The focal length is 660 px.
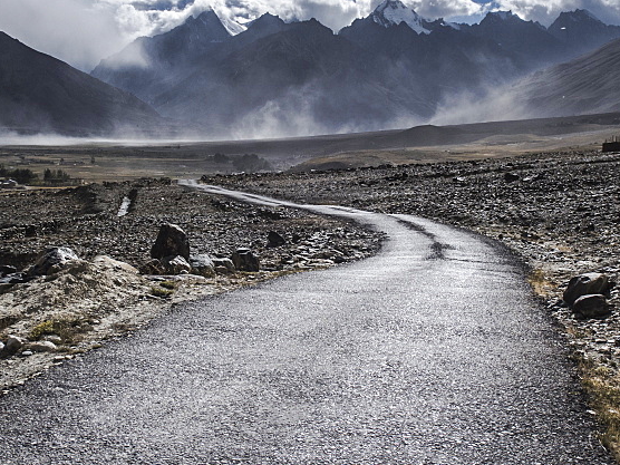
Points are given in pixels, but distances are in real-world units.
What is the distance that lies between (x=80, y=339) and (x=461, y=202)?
31.9 m

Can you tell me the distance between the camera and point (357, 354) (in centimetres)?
891

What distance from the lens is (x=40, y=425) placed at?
21.0 ft

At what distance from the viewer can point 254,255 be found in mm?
18530

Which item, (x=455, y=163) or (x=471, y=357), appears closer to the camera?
(x=471, y=357)

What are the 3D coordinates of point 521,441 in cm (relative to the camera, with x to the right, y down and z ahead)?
(195, 192, 612)

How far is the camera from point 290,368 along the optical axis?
26.8 feet

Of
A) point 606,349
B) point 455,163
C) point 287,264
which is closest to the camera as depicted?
point 606,349

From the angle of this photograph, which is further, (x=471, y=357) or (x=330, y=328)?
(x=330, y=328)

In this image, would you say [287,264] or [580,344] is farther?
[287,264]

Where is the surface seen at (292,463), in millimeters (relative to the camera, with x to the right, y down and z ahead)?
(-148, 1953, 5596)

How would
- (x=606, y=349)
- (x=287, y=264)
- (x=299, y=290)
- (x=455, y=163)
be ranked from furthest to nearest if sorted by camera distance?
(x=455, y=163)
(x=287, y=264)
(x=299, y=290)
(x=606, y=349)

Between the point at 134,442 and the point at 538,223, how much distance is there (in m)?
24.9

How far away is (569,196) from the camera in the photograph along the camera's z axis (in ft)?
115

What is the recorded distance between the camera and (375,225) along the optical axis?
29.5 m

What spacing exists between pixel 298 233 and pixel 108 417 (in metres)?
20.3

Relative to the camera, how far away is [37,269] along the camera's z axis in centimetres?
1520

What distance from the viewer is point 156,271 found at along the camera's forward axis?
16208 millimetres

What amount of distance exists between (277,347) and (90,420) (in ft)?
10.5

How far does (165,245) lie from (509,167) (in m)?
40.9

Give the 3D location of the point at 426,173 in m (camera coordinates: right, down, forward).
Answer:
(10.59, -5.39, 59.74)

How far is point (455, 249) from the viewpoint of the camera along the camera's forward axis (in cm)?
2157

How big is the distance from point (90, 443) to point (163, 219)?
1117 inches
